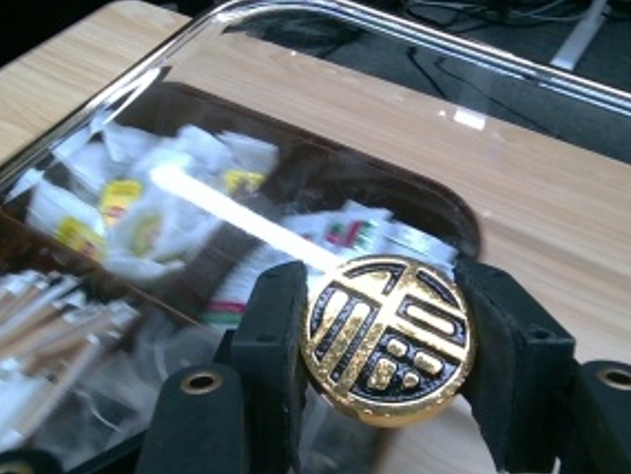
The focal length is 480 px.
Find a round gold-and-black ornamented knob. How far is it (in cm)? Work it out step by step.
Position in the image: (388, 346)
Edges: (374, 423), (404, 257)
Span in the image = sqrt((404 - 374)^2 + (423 - 257)^2) = 169 px
Real span: about 3.3 cm
Depth = focal length * real span / span in the image = 480 * 3.3 / 169 = 9.4 cm
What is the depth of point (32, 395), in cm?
19.8
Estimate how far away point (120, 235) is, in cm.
25.0
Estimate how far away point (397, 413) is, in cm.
8.2
